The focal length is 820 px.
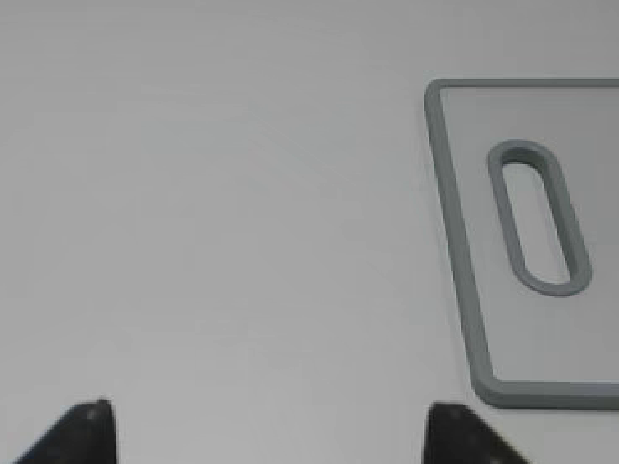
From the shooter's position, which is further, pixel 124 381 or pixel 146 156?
pixel 146 156

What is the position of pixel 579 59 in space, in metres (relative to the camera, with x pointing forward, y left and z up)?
(0.561, -0.177, 0.114)

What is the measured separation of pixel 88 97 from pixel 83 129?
0.030m

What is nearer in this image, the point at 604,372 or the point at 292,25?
the point at 604,372

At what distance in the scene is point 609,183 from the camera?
0.479 meters

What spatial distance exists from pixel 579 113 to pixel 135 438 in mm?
329

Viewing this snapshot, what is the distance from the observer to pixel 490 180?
0.477m

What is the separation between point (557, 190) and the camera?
1.555 feet

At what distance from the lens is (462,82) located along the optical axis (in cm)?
53.1

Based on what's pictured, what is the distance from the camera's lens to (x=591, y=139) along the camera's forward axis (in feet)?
1.646

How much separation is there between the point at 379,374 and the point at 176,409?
98 millimetres

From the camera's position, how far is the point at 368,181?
0.483 m

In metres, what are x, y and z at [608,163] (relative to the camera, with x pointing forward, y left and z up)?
(0.489, -0.171, 0.039)

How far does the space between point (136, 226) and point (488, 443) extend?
14.61 inches

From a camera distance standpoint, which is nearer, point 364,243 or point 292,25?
point 364,243

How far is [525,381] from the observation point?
39.2 cm

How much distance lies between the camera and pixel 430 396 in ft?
1.285

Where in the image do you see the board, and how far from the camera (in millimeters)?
[475, 357], 400 millimeters
